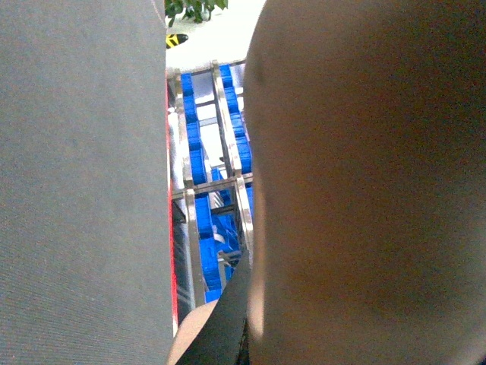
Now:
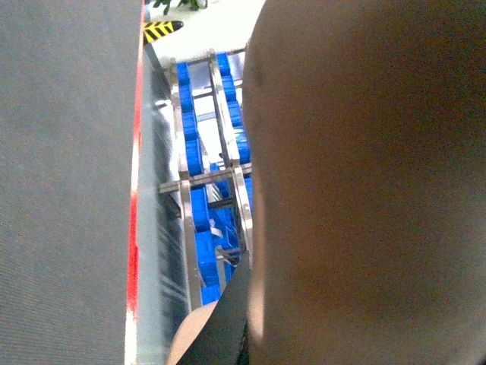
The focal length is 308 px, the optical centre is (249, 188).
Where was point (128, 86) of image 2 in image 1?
[161, 140]
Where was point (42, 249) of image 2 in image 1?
[132, 284]
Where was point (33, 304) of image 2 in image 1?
[131, 320]
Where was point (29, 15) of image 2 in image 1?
[111, 120]
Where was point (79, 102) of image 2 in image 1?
[137, 171]
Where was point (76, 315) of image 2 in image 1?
[149, 325]
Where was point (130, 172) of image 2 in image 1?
[167, 214]
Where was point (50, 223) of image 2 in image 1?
[133, 267]
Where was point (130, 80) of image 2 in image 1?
[162, 134]
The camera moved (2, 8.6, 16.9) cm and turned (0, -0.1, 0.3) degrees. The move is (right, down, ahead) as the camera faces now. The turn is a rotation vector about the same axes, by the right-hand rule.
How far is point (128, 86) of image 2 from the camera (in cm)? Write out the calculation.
Match in image 1: (161, 140)
Lens distortion: small
Without the rotation = (161, 140) rotated by (0, 0.1, -0.3) degrees = (161, 140)
Disparity in y = 140 - 86 = 54 px
Pixels from centre = 140 - 188 = -48 px
Depth = (focal length * move down - pixels from centre * move ahead) / disparity = (308 * 8.6 - (-48) * 16.9) / 54 = (2648.8 - (-811.2)) / 54 = 3460 / 54 = 64.1 cm
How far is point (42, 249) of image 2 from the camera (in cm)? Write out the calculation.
Match in image 1: (132, 284)
Lens distortion: small
Without the rotation = (132, 284) rotated by (0, 0.1, -0.3) degrees = (133, 285)
Disparity in x = 133 - 42 = 91 px
Pixels from centre = 133 - 249 = -116 px
Depth = (focal length * move right - pixels from centre * move ahead) / disparity = (308 * 2 - (-116) * 16.9) / 91 = (616 - (-1960.4)) / 91 = 2576.4 / 91 = 28.3 cm
